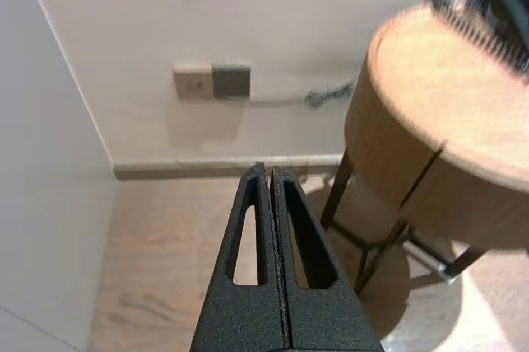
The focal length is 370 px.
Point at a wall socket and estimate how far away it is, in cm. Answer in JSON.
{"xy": [207, 81], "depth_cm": 83.4}
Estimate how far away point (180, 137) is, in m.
1.003
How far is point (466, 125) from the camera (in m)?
0.468
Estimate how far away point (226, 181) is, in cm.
112.6
